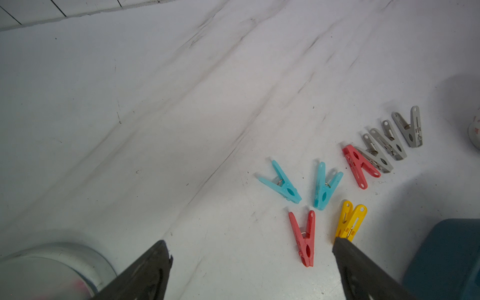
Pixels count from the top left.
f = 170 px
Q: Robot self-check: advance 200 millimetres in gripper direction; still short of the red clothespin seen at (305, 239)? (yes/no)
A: no
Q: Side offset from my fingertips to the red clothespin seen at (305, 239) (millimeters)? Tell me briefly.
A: Roughly 66 millimetres to the right.
